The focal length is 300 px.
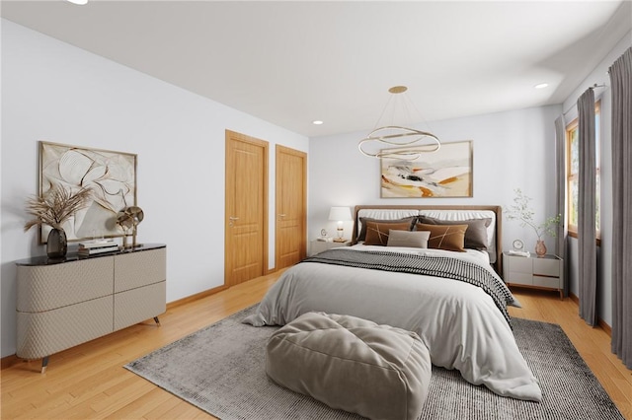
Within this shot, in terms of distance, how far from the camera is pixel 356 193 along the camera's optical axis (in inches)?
219

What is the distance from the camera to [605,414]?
1.69 meters

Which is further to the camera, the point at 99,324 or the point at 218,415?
the point at 99,324

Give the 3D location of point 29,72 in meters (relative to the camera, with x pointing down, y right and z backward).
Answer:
(-1.07, -2.24, -2.36)

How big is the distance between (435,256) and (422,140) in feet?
8.37

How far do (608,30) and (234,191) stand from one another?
4180 millimetres

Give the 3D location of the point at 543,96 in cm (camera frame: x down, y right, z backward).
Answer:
(-144, 287, -382)

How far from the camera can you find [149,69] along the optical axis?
3084 millimetres

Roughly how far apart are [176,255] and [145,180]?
0.91 metres

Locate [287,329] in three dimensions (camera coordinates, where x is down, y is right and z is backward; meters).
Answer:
(0.80, -0.19, -2.03)

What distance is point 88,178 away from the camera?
8.88ft

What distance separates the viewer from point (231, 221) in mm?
4344

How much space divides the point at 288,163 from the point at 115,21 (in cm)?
348

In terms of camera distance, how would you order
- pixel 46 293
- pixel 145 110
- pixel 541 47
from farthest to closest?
pixel 145 110
pixel 541 47
pixel 46 293

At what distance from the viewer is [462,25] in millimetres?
2301

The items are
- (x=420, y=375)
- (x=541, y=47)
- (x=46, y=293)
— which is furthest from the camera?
(x=541, y=47)

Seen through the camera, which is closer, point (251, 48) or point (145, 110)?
point (251, 48)

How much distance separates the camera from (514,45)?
2609 mm

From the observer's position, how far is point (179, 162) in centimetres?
355

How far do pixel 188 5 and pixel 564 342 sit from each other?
395 centimetres

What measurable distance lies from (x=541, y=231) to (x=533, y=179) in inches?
28.8

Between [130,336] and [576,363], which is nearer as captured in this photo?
[576,363]

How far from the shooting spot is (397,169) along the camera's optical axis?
5184mm
